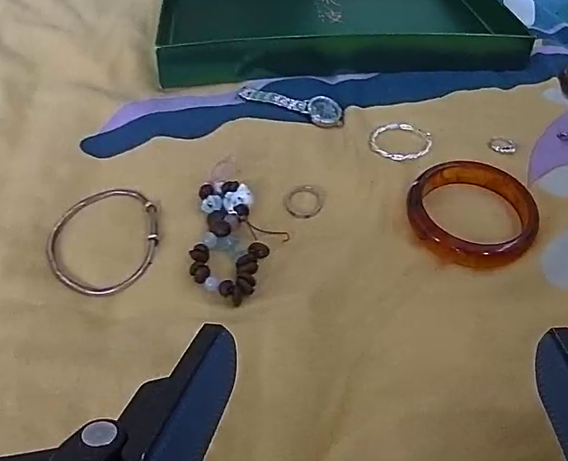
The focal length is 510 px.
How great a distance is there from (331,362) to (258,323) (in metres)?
0.039

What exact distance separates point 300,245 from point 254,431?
0.340 feet

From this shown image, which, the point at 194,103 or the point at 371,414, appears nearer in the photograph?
the point at 371,414

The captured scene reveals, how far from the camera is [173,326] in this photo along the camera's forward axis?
239 mm

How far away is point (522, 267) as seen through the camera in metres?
0.246

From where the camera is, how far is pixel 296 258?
0.864ft

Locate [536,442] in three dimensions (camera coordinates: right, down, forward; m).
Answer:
(0.105, 0.096, 0.189)

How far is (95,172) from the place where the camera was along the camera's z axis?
0.307 meters

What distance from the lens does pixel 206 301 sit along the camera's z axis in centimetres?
24.8

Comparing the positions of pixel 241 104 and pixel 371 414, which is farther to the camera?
pixel 241 104

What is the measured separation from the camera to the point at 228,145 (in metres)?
0.315

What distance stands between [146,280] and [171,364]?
0.052m

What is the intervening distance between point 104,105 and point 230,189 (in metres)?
0.135

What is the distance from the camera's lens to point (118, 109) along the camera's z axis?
341mm

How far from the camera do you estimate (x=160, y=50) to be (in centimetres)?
33.1

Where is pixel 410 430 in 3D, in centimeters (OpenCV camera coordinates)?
(5.0, 8.5, 19.9)

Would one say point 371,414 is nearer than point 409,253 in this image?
Yes

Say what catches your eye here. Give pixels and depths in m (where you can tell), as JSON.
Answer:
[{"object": "beaded string", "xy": [228, 241]}, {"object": "amber bangle", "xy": [474, 216]}, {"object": "thin gold bangle", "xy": [103, 241]}, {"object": "green tray", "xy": [342, 6], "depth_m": 0.441}]
